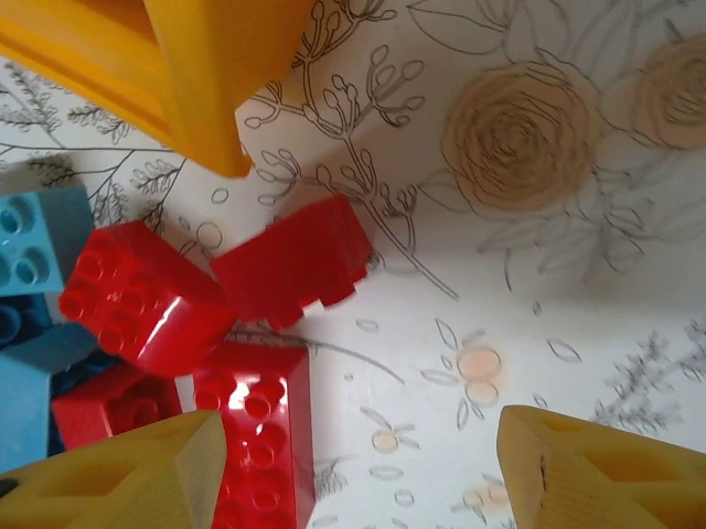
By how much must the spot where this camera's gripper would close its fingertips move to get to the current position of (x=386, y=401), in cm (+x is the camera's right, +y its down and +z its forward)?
(0.9, 0.9, 4.7)

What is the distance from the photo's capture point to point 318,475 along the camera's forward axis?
0.154 metres

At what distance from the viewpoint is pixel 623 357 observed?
0.121 metres

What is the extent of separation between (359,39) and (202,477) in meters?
0.112

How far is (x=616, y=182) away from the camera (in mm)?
111

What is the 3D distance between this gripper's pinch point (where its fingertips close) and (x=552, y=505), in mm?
39

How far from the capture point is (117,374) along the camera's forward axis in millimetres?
144

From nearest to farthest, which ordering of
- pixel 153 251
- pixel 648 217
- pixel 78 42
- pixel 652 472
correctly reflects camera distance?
pixel 652 472
pixel 78 42
pixel 648 217
pixel 153 251

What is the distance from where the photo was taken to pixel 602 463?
71 millimetres

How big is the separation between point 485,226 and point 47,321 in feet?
0.529

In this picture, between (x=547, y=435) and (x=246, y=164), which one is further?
(x=246, y=164)

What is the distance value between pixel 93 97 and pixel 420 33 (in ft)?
0.272

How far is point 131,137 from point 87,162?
0.020m

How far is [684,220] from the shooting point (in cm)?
10.9

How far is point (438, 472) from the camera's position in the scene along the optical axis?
0.142 meters

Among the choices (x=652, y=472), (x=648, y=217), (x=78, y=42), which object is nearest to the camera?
(x=652, y=472)

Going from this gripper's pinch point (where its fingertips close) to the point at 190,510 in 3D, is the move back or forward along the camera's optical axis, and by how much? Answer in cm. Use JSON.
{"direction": "back", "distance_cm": 1.7}

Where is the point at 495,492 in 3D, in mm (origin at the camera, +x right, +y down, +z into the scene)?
(46, 75, 140)

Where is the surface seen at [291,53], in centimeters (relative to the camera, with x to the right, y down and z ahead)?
(-1.7, -5.7, 11.6)

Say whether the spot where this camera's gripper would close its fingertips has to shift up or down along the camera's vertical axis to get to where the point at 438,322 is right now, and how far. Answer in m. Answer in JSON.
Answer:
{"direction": "up", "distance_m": 0.018}

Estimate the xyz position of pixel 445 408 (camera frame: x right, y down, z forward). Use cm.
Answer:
(2.8, 4.6, 13.6)

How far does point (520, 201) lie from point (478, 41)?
4.3 cm

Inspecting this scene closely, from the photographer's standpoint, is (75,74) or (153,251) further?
(153,251)

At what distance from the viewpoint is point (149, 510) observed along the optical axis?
0.062 metres

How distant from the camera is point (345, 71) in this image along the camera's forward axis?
11.9 cm

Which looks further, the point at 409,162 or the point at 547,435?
the point at 409,162

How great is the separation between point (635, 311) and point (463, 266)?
48 mm
